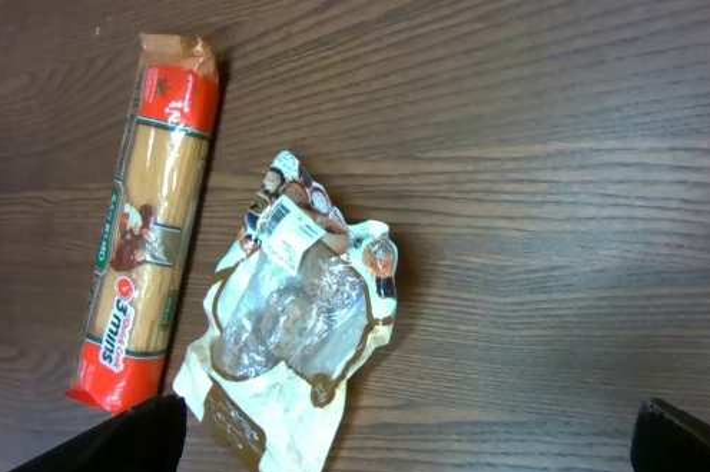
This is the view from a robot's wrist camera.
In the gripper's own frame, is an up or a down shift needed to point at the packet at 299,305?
Down
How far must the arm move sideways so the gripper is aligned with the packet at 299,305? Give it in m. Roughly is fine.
Left 0.07 metres
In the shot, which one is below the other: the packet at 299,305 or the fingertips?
The fingertips
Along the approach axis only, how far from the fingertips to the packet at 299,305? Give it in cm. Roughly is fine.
19 centimetres
